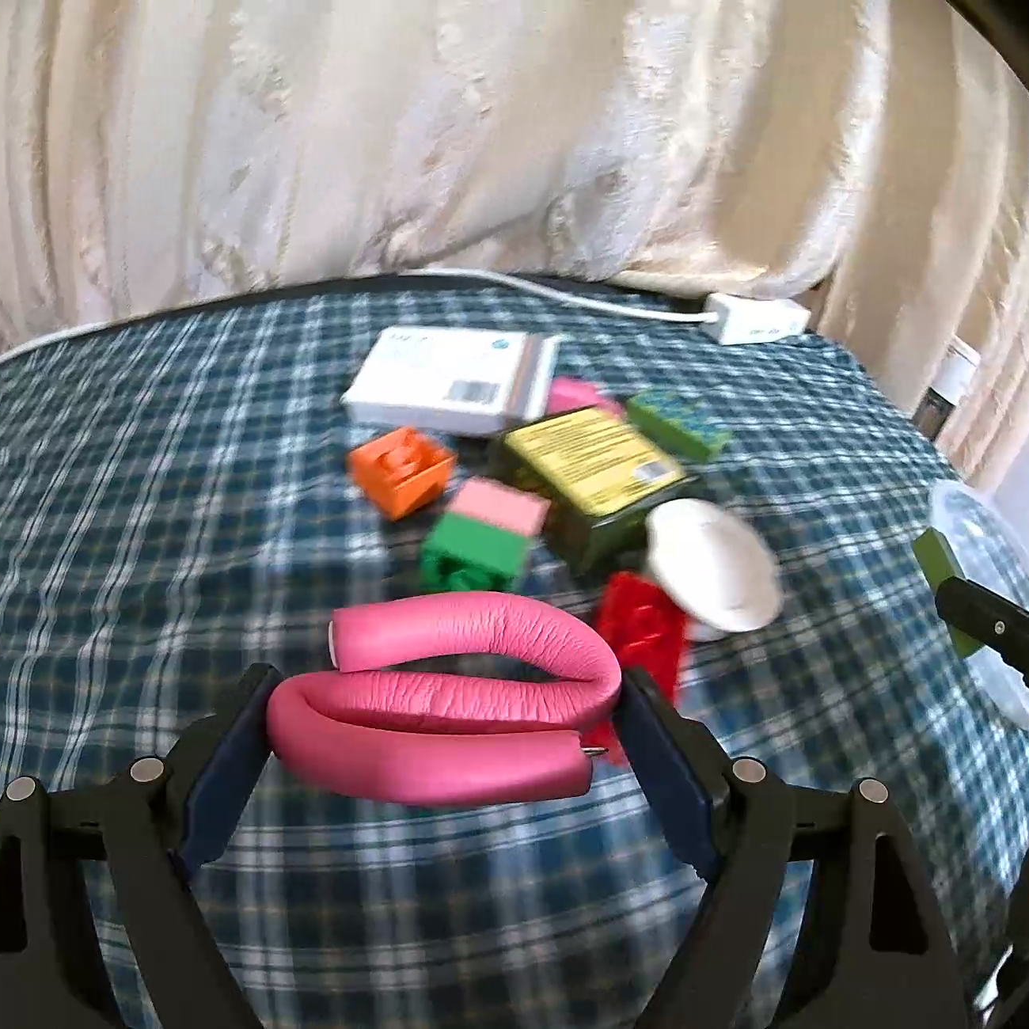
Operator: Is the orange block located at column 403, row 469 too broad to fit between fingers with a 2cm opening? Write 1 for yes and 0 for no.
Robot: 1
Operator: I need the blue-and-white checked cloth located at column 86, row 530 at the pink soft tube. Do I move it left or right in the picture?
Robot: right
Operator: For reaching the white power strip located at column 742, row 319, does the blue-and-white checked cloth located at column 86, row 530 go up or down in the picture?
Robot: up
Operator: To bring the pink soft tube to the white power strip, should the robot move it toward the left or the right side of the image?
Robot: right
